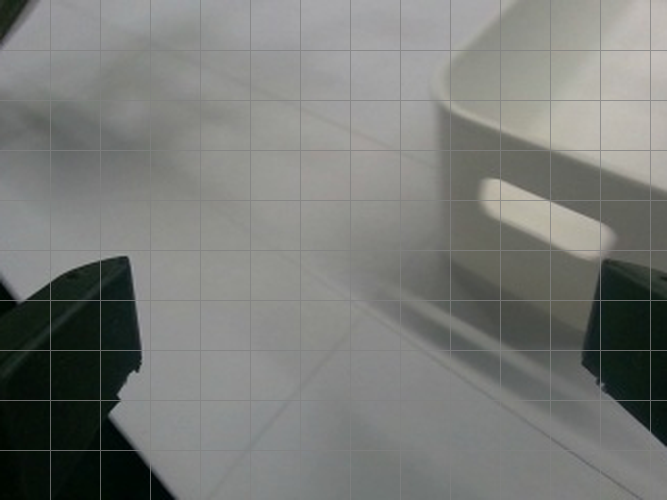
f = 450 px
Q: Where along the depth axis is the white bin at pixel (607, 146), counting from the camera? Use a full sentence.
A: Measured from the camera, the white bin at pixel (607, 146) is 24.1 cm away.
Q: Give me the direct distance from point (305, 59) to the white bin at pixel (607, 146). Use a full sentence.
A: The segment joining point (305, 59) and the white bin at pixel (607, 146) has a length of 20.9 cm.
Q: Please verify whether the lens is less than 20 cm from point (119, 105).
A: No
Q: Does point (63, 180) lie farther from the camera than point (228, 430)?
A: Yes
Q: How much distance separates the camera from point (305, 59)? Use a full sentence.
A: From where the picture was taken, point (305, 59) is about 33.6 cm away.
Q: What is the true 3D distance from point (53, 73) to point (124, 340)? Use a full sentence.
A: A string stretched from point (53, 73) to point (124, 340) would measure 40.5 cm.
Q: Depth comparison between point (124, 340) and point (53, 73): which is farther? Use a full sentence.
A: Of point (124, 340) and point (53, 73), the one with the larger depth is point (53, 73).
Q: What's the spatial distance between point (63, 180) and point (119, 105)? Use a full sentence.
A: Going straight from point (63, 180) to point (119, 105) covers 7.8 cm.
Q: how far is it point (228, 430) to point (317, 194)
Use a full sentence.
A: The Euclidean distance from point (228, 430) to point (317, 194) measures 13.1 cm.
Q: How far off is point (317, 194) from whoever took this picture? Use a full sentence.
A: Along the camera's viewing axis, point (317, 194) is 25.6 cm out.
